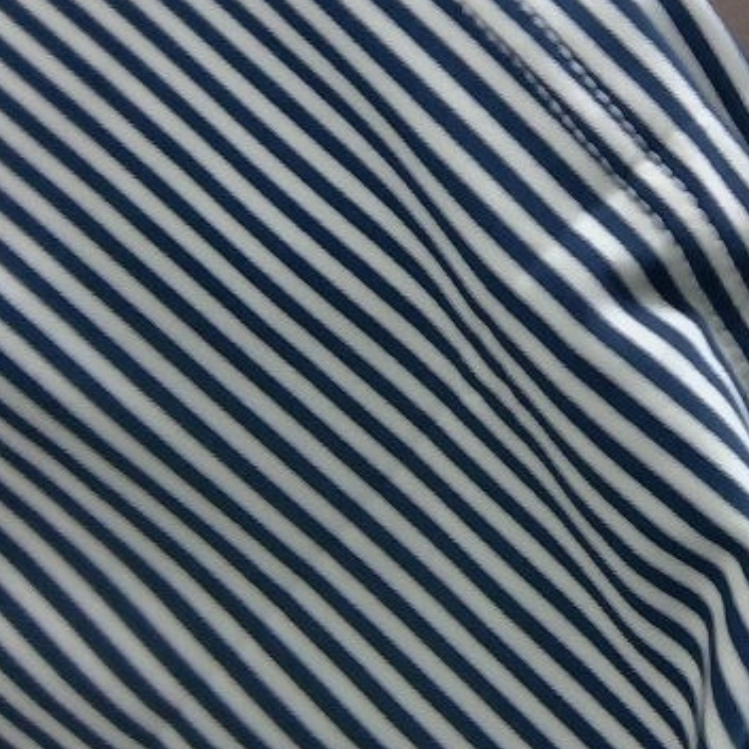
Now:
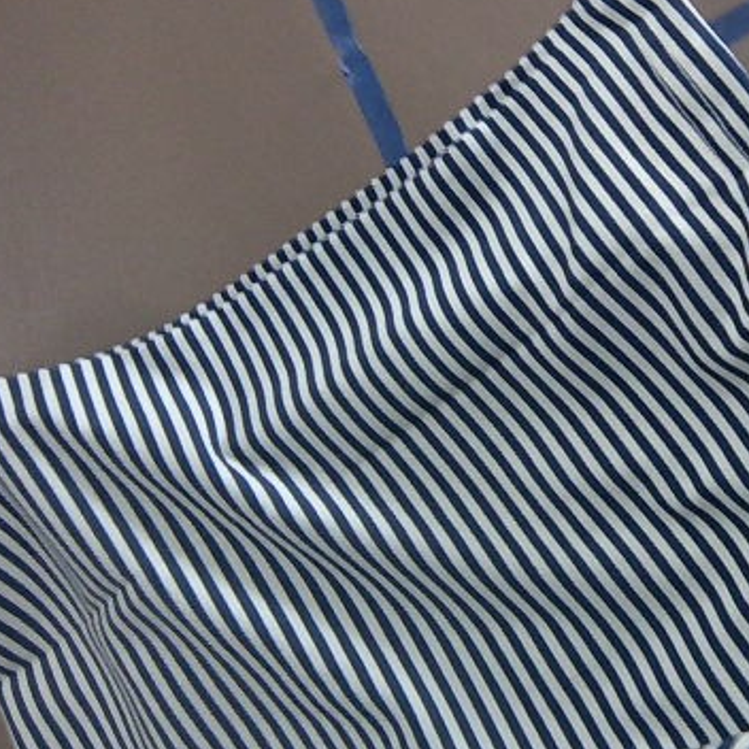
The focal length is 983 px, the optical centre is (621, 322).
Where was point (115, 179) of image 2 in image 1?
out of view
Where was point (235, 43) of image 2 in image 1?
out of view
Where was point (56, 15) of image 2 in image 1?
out of view
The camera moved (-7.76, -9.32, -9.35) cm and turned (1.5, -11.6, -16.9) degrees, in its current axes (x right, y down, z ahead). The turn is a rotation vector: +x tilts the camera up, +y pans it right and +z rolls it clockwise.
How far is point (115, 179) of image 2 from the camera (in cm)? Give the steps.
In image 1: out of view, so can't triangulate
Depth: about 34.1 cm
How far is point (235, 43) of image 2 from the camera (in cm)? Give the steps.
In image 1: out of view, so can't triangulate
Depth: about 33.9 cm
